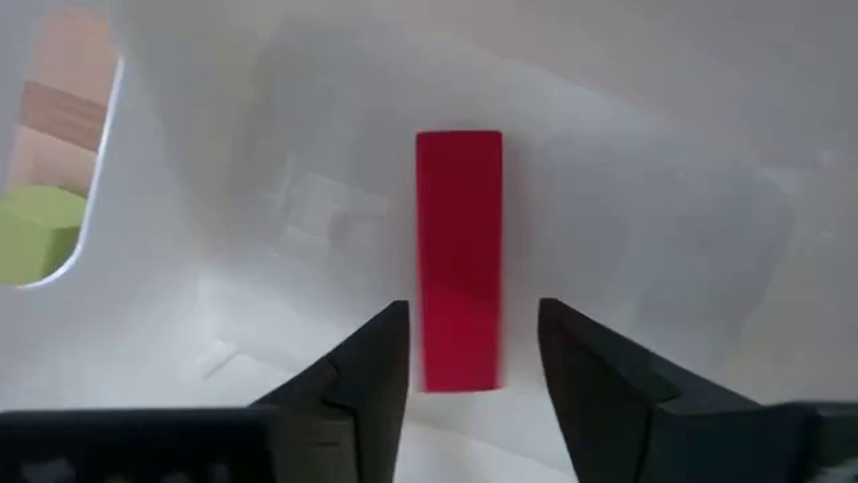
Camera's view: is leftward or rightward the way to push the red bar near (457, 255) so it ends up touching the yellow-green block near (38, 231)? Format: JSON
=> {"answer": "leftward"}
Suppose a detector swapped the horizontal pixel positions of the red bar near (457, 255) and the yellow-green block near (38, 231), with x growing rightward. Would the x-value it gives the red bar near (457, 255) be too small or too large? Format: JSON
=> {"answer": "too small"}
